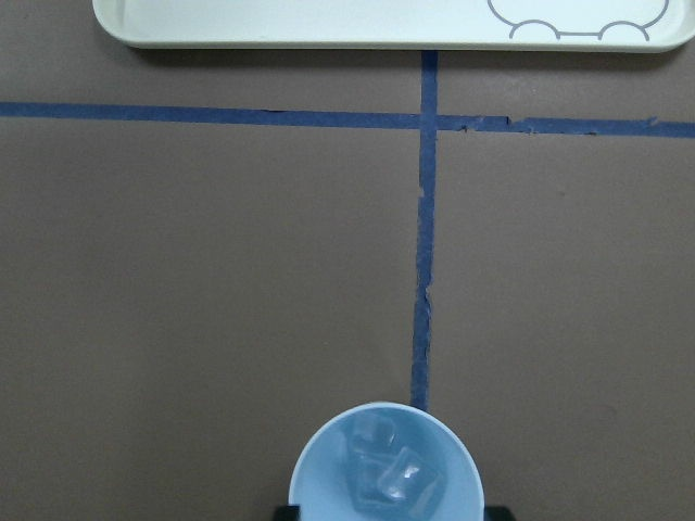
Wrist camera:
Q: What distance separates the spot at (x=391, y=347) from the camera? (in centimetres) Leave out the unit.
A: 29
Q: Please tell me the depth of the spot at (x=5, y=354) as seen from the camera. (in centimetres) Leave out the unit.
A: 30
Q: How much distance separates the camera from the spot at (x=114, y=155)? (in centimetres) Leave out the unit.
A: 31
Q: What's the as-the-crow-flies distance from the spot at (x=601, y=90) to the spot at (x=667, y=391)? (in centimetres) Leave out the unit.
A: 18
